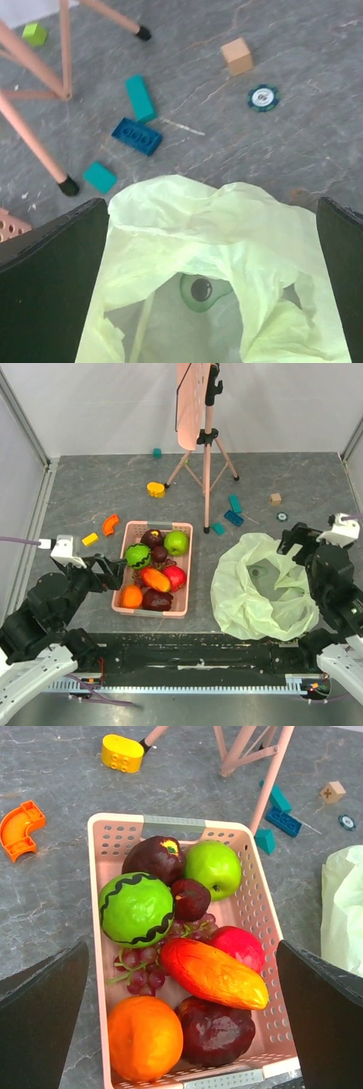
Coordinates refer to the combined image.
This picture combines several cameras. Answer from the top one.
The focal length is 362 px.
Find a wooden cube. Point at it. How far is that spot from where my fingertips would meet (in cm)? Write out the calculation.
Where the fingertips would meet: at (212, 205), depth ≈ 14.9 cm
Wooden cube: at (238, 56), depth ≈ 44.8 cm
Forward = object depth - fingertip depth = 44.8 - 14.9 = 29.9 cm
Right of the fingertips ≈ 3.0 cm
Down from the fingertips ≈ -15.1 cm
Distance = √(forward² + right² + down²) = √(29.9² + 3.0² + (-15.1)²) = 33.6 cm
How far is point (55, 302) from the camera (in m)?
0.101
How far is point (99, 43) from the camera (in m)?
0.569
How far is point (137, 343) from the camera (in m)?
0.358
